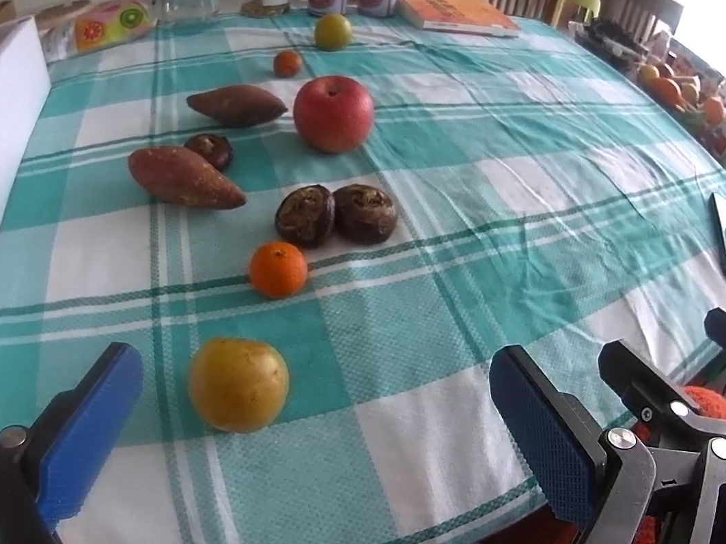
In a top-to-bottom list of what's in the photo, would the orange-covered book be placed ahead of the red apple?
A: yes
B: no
A
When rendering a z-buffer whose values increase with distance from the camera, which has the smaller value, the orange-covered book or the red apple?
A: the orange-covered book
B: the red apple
B
